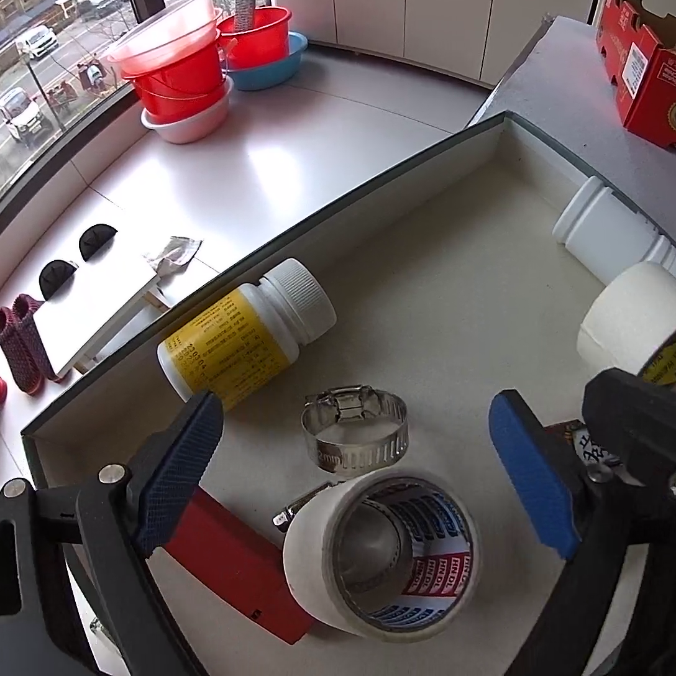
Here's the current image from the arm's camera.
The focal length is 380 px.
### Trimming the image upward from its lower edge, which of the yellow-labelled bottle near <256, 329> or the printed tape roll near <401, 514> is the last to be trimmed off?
the yellow-labelled bottle

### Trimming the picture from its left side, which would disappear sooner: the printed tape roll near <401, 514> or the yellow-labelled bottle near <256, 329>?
the yellow-labelled bottle

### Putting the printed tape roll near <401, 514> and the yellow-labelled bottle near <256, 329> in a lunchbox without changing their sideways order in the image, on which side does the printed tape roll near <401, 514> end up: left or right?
right

